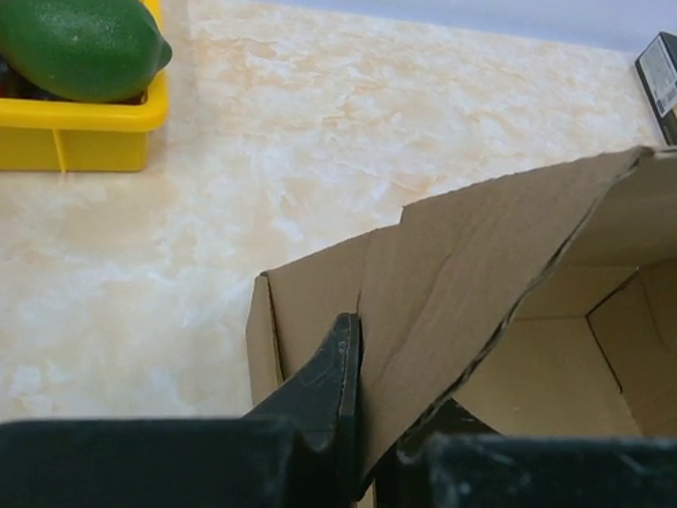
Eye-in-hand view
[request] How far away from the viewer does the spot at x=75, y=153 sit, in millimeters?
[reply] About 339 mm
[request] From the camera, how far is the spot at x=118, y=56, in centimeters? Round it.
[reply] About 29 cm
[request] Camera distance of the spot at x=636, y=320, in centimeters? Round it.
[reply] About 35 cm
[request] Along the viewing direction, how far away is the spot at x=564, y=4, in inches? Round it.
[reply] About 25 in
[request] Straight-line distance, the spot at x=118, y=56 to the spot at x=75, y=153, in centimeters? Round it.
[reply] About 8 cm
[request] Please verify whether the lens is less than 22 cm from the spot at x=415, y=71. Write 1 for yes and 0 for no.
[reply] 0
